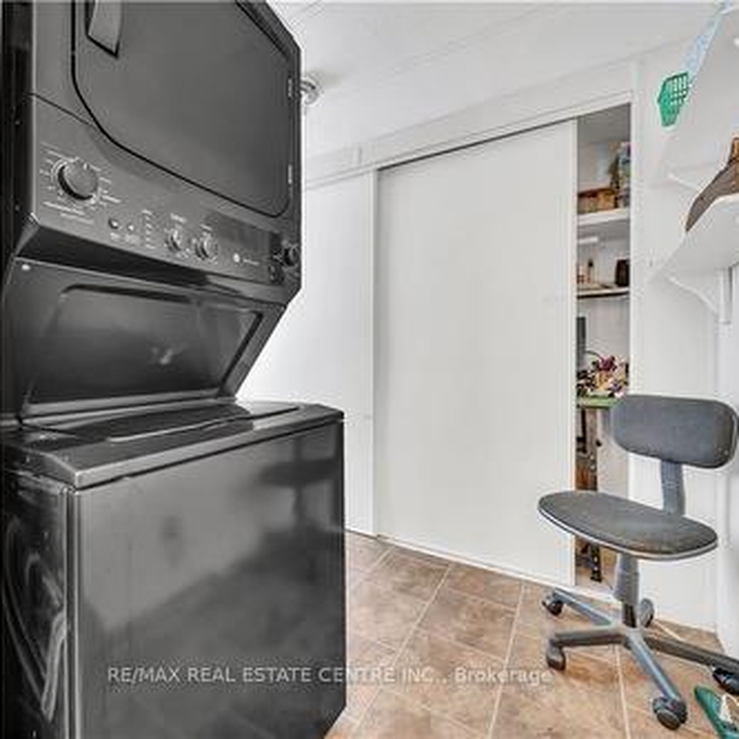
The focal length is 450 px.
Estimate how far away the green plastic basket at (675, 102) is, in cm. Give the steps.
Edges: (685, 71), (664, 127)
Real span ≈ 23.9 cm
Apparent span = √((685 − 664)² + (127 − 71)²) = 60 px
Depth = focal length × real span ÷ apparent span = 450 × 23.9 ÷ 60 = 179.2 cm
